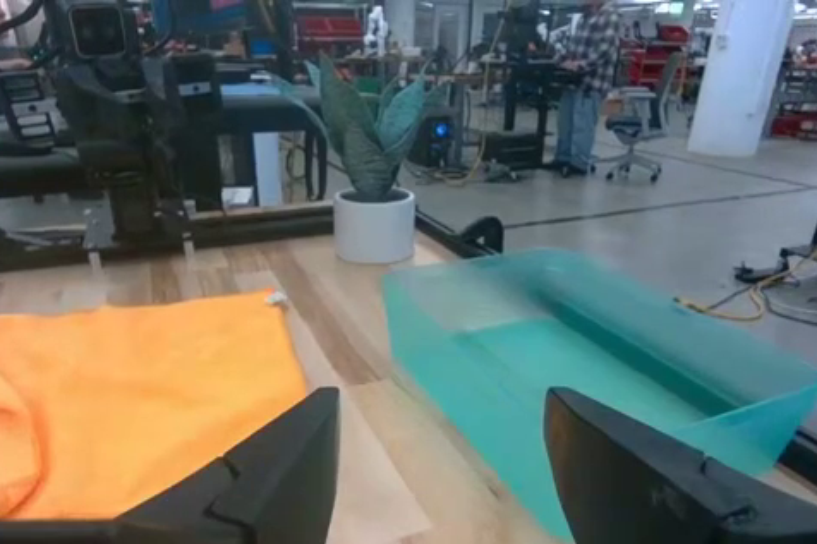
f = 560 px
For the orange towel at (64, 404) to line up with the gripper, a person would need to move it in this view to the right.
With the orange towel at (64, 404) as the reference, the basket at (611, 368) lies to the right in the picture.
